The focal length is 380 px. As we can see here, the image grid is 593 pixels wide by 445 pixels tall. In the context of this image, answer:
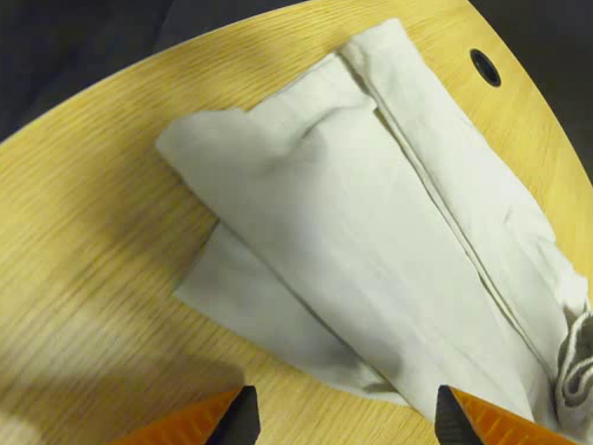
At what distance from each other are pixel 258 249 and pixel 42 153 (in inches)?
4.31

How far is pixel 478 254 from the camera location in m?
0.228

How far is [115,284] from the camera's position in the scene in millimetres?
137

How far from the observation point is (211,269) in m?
0.156

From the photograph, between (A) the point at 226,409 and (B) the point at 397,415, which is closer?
(A) the point at 226,409

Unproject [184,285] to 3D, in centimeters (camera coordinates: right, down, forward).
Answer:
(-4.7, 2.9, 15.1)

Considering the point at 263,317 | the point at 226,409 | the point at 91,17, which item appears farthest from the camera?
the point at 91,17

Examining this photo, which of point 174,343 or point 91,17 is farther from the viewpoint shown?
point 91,17

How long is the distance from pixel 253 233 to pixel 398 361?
0.102 metres

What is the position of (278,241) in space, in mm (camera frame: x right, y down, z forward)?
(-8, 9, 162)

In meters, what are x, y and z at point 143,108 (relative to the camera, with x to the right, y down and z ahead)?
(-0.073, -0.061, 0.161)

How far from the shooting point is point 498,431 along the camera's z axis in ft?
0.290

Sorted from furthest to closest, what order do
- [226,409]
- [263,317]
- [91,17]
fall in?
[91,17]
[263,317]
[226,409]

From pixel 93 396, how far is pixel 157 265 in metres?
0.068

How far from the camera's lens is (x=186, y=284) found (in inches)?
5.96

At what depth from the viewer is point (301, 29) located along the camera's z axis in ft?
0.724

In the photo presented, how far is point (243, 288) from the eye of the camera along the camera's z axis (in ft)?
0.523

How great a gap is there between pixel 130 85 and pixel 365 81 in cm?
13.3

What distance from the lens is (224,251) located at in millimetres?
160

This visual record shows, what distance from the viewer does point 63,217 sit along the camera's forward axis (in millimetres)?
133

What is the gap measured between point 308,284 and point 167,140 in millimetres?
96

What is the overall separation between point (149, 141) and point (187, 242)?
0.055 meters
